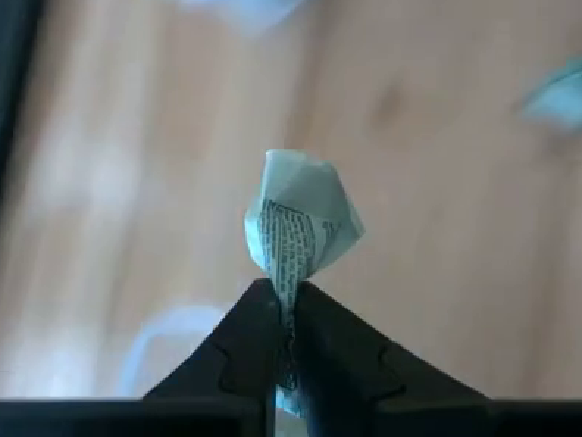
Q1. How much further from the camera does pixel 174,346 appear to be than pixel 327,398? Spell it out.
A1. Seventeen centimetres

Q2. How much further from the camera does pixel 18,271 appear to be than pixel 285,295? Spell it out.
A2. Twenty-two centimetres

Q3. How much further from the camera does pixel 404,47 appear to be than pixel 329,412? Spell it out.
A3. Fourteen centimetres

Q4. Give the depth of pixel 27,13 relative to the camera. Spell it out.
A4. Thirty-four centimetres

